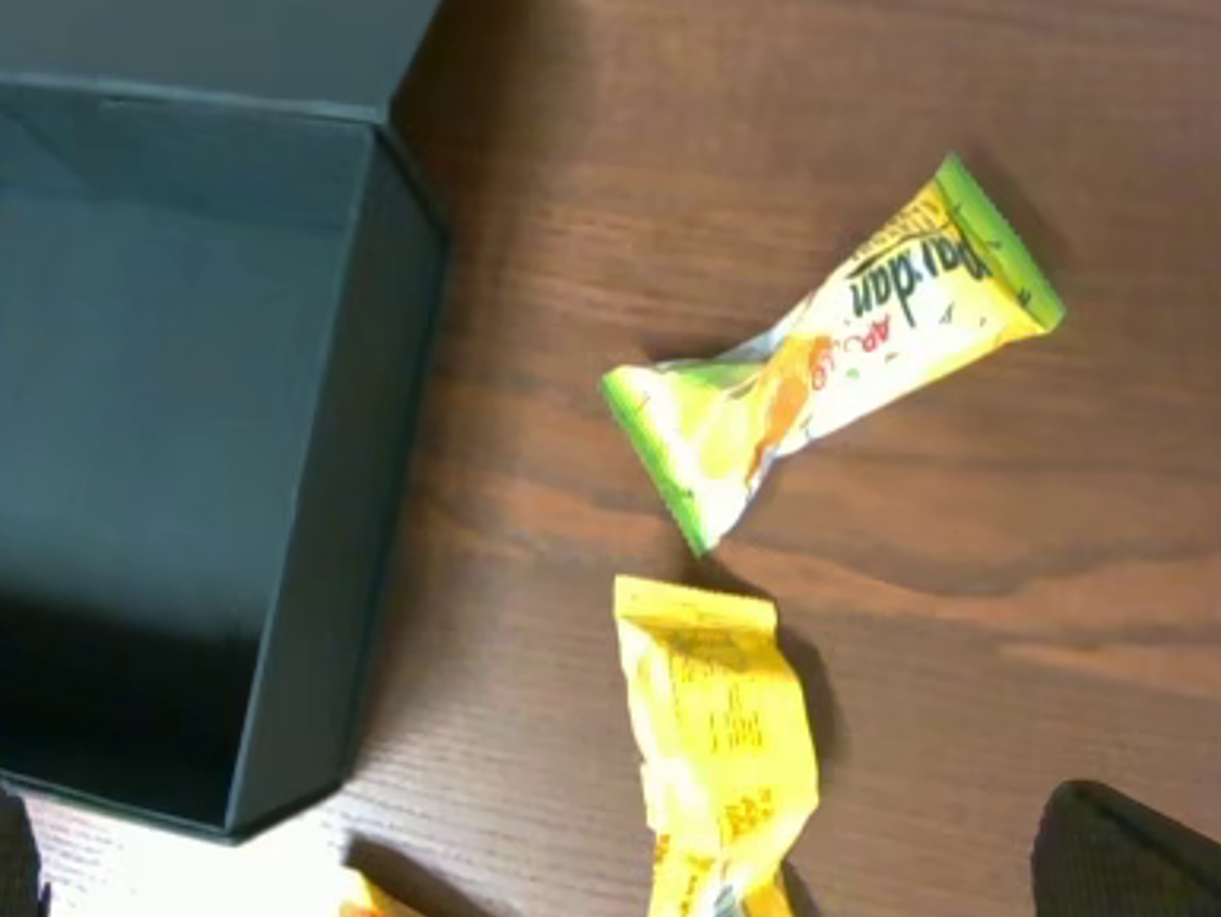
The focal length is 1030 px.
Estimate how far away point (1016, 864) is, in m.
0.288
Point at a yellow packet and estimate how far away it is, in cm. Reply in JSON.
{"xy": [715, 696], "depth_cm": 27.5}
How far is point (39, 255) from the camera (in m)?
0.352
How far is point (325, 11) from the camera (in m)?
0.282
